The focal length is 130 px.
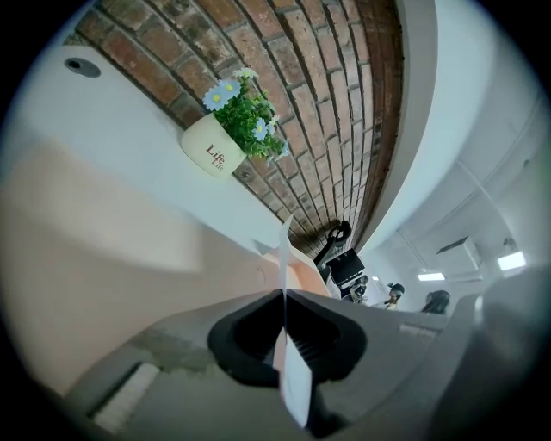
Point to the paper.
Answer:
(283,253)

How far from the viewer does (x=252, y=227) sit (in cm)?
28.4

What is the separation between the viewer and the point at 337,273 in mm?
1698

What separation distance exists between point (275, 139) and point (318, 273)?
349mm

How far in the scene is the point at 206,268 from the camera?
4.69 inches

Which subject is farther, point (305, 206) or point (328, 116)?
point (305, 206)

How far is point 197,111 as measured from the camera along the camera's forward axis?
0.633ft

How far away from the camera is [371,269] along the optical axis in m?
3.476

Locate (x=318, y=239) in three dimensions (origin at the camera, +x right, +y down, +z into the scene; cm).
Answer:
(33.1, 14.8, 106.3)

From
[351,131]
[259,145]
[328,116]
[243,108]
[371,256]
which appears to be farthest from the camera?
[371,256]

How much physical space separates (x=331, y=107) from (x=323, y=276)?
1382 mm

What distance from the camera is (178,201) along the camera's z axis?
0.417ft

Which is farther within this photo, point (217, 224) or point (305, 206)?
point (305, 206)

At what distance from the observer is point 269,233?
1.205 ft

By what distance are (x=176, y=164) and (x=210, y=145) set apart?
0.067 meters

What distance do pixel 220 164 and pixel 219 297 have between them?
0.216m

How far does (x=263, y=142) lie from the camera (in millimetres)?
208

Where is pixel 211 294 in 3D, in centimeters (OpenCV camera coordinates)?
(-6.4, 6.8, 10.6)
